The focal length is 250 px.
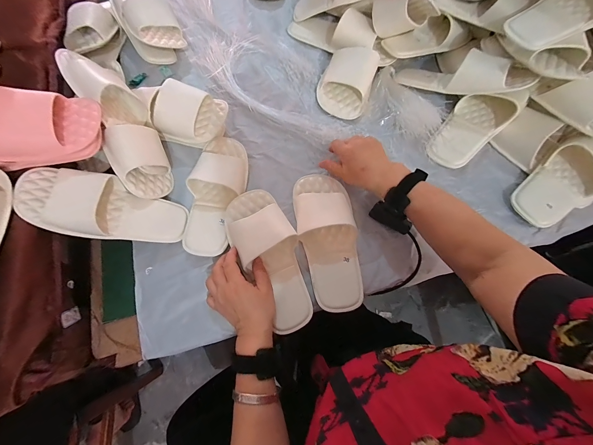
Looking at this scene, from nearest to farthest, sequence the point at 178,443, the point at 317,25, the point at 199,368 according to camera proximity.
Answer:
the point at 178,443
the point at 317,25
the point at 199,368

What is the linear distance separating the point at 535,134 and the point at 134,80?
824 mm

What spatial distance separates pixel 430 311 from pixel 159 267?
3.561 ft

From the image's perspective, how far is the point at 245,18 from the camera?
0.64 meters

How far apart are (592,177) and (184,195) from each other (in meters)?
0.75

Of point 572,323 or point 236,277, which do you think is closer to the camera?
point 572,323

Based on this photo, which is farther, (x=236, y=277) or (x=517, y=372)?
(x=236, y=277)

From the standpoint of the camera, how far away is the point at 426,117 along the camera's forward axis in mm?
507

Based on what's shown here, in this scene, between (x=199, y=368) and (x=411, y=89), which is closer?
(x=411, y=89)

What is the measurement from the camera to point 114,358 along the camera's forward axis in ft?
1.27

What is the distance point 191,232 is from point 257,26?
1.780ft

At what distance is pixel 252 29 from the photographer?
2.015ft

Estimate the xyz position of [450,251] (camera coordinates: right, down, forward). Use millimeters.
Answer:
(211, 40, 347)

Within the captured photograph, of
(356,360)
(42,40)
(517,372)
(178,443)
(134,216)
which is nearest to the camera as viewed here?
(517,372)

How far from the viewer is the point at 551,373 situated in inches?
7.06

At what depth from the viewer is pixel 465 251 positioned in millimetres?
332

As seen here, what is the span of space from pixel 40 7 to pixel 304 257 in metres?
0.71

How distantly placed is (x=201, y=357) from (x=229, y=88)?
941 millimetres

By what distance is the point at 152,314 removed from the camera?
402 millimetres

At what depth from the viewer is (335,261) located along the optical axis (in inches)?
16.60

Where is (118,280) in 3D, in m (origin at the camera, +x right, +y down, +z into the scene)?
(-0.292, 0.095, 0.415)

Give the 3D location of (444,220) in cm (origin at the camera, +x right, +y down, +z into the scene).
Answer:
(20.5, -0.3, 34.9)

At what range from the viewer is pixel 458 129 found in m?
0.51
